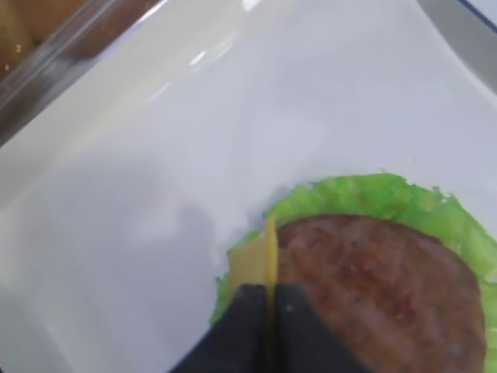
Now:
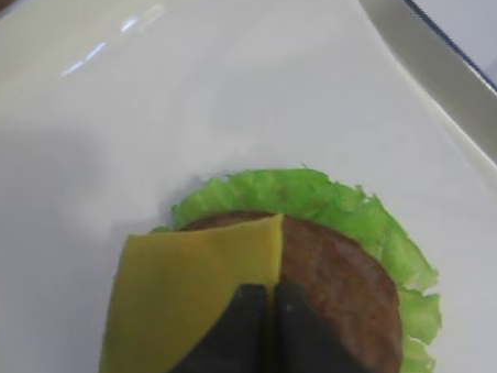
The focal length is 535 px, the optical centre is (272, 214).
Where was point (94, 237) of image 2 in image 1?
[192, 244]
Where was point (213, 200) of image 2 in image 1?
[300, 206]
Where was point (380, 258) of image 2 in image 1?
[461, 253]
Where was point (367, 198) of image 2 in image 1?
[445, 198]
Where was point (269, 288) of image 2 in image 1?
on the gripper
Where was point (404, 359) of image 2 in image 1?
[488, 348]
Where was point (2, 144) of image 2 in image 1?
[110, 166]
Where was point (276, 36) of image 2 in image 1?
[349, 54]
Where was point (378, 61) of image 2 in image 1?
[448, 69]
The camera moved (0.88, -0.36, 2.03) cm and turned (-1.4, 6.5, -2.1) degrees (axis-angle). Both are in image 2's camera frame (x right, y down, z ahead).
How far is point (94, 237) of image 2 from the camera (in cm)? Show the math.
Same point in image 1: (192, 244)
Lens distortion: small
Corrected for the turn = (192, 244) rotated by (1.4, -6.5, 2.1) degrees = (128, 227)
Disparity in x = 128 - 94 = 34 px
Pixels from centre = 128 - 272 = -144 px
Depth = (focal length × move right - pixels from centre × move ahead) / disparity = (535 × 0.88 - (-144) × 2.03) / 34 = (470.8 - (-292.32)) / 34 = 763.12 / 34 = 22.4 cm
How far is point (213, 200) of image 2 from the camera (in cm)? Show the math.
Same point in image 1: (300, 206)
Lens distortion: small
Corrected for the turn = (300, 206) rotated by (1.4, -6.5, 2.1) degrees = (240, 193)
Disparity in x = 240 - 213 = 27 px
Pixels from centre = 240 - 272 = -32 px
Depth = (focal length × move right - pixels from centre × move ahead) / disparity = (535 × 0.88 - (-32) × 2.03) / 27 = (470.8 - (-64.96)) / 27 = 535.76 / 27 = 19.8 cm
